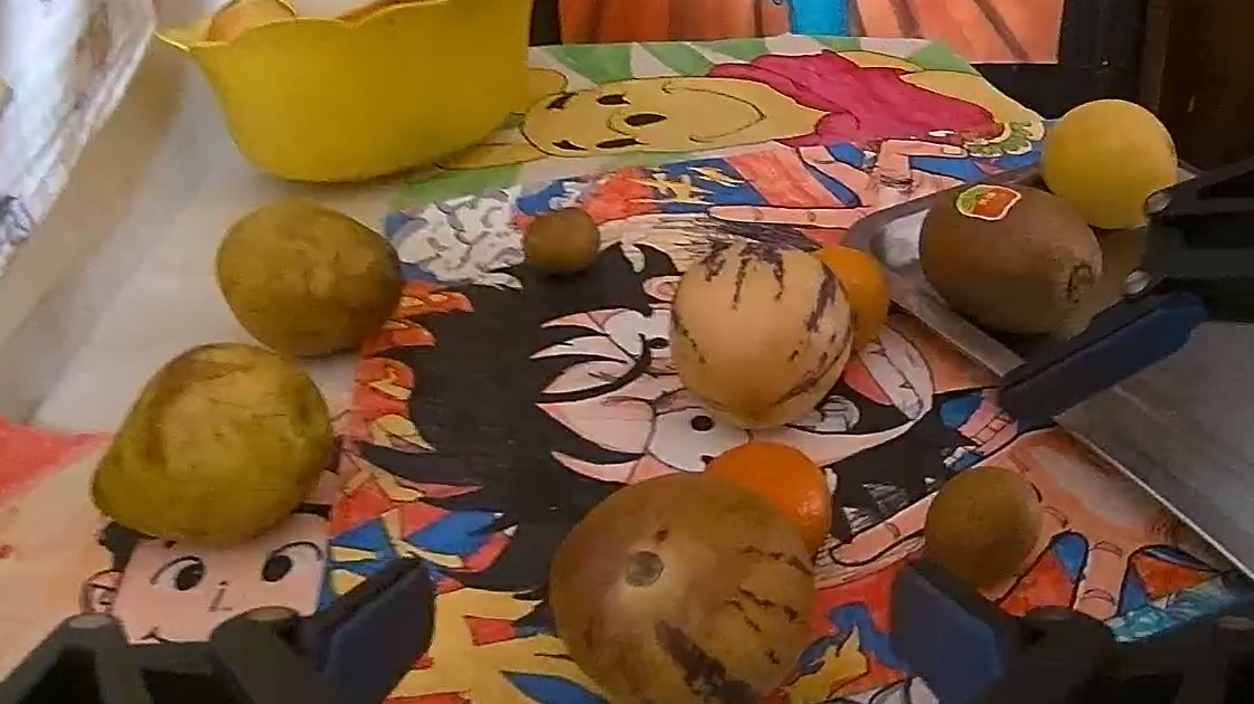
Should the operator aim the camera further left or right to push the kiwi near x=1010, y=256 out of the frame sooner?

Left

If a pointer landed on the kiwi when it was meant for the striped melon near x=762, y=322, which direction would correct it, right or left?

Left

With equal real widths, which would appear wider in the image: the kiwi or the large round brown fruit near x=681, y=589?

The large round brown fruit

Does the striped melon fail to be nearer the lens than the large round brown fruit near x=681, y=589?

Yes

